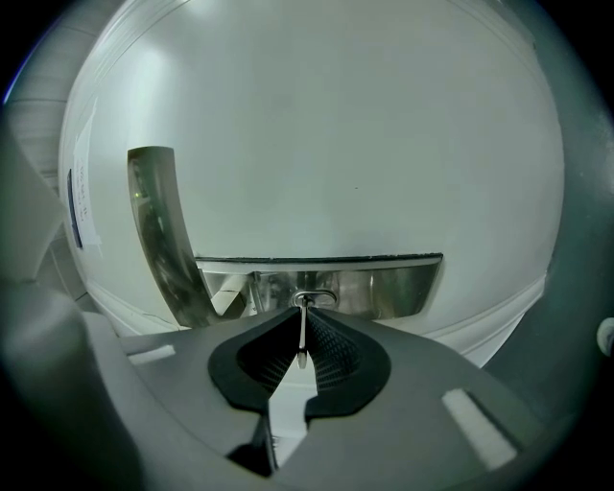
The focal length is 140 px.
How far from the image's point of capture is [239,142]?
0.265 ft

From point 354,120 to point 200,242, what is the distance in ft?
0.48

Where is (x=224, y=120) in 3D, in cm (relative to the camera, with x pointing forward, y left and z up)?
(7.5, 5.6, 8.4)

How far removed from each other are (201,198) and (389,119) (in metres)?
0.15

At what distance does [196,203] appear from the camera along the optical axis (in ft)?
0.31

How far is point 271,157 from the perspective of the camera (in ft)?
0.28

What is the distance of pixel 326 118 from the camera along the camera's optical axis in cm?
7.5

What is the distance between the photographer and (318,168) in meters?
0.09

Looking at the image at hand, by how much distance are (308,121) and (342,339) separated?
129 mm

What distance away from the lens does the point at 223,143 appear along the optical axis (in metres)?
0.08

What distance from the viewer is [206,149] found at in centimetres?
8.3

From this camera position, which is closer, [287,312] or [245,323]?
[245,323]

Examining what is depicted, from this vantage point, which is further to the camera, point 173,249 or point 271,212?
point 271,212

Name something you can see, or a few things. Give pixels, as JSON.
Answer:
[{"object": "half-hidden key", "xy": [302, 336]}]

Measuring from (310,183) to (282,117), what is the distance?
4.7 cm

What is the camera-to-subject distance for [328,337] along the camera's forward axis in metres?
0.08

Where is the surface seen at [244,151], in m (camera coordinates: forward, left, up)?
(0.083, 0.040, 0.060)
